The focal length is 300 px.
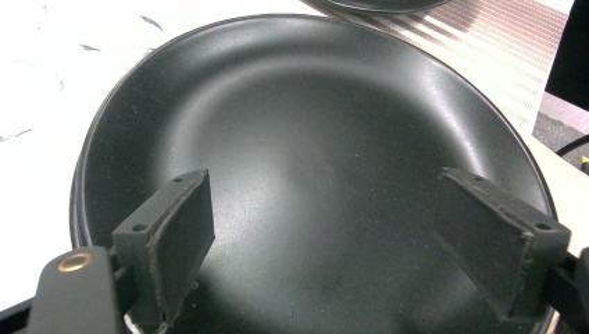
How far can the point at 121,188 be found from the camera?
121 millimetres

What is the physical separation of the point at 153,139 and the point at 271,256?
0.255 ft

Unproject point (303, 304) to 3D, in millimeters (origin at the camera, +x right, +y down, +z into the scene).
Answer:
(3, 54, 119)

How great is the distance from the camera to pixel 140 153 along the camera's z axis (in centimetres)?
13.6

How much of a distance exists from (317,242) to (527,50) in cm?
31.0

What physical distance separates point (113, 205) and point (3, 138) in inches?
3.70

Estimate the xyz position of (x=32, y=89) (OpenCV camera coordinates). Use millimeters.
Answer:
(-153, -45, 175)

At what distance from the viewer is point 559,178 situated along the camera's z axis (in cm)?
21.0

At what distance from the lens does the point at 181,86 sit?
0.532 ft

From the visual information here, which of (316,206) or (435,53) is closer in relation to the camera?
(316,206)

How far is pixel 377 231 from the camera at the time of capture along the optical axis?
14.3 centimetres

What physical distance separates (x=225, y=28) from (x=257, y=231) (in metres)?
0.126

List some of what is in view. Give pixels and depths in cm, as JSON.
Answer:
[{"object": "plate", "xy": [313, 131], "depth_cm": 16.9}]

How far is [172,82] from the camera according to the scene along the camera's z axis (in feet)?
0.524

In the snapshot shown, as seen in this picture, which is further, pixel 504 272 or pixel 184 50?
pixel 184 50

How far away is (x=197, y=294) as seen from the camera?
10.2 cm

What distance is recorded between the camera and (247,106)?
17.1 centimetres

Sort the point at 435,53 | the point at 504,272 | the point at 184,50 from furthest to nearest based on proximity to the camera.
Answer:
the point at 435,53
the point at 184,50
the point at 504,272
